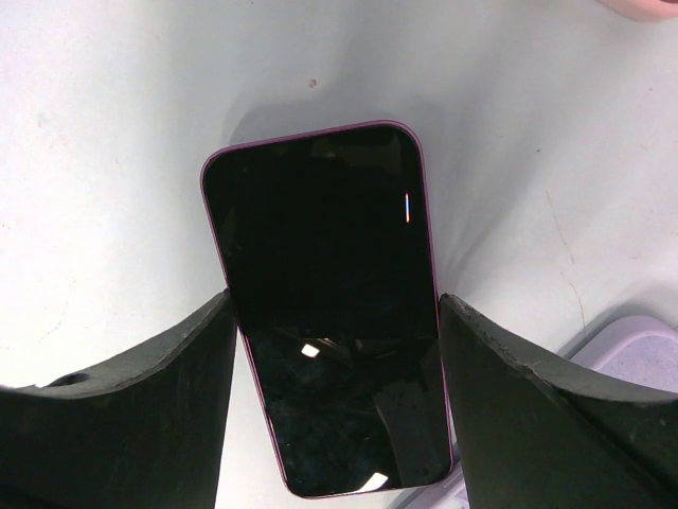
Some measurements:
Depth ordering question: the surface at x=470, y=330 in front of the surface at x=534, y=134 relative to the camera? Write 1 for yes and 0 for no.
1
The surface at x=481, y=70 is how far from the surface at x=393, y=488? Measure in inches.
6.3in
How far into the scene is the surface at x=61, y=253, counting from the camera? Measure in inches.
6.2in
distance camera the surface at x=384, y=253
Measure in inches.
5.4in
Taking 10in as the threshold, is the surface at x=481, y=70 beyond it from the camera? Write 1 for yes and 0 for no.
0
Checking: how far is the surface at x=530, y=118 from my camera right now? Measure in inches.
5.1in
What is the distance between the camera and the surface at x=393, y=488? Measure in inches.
6.7in
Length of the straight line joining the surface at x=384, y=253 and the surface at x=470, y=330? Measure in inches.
1.6in
